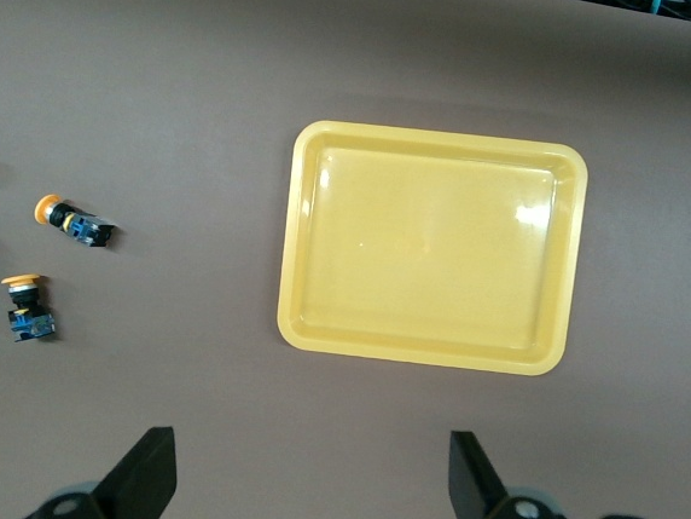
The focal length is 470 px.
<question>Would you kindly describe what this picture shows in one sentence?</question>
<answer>A rectangular yellow tray lies on a plain grey surface, with two small blue and black parts with orange-yellow round tops to its left and two dark gripper fingers at the bottom edge.</answer>
<question>What is the direct line distance between the yellow tray at column 434, row 248 and the yellow buttons at column 28, row 305 in m? No need to be exact.</question>
<answer>0.49 metres.</answer>
<question>What distance separates the point at column 428, row 376 from the camera in m? No need to be exact.</question>
<answer>0.56 metres.</answer>
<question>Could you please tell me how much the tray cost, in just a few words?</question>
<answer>Sorry, the photo can't show that.</answer>
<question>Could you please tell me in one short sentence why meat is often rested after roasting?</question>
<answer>Resting helps the meat keep its juices when it is sliced.</answer>
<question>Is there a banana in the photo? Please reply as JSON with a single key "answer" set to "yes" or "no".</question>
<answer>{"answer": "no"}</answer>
<question>Camera-to-yellow buttons at column 28, row 305 range in m? No need to be exact.</question>
<answer>0.56 metres.</answer>
<question>Estimate depth: the yellow tray at column 434, row 248. Give it in m. No need to be exact.</question>
<answer>0.56 metres.</answer>
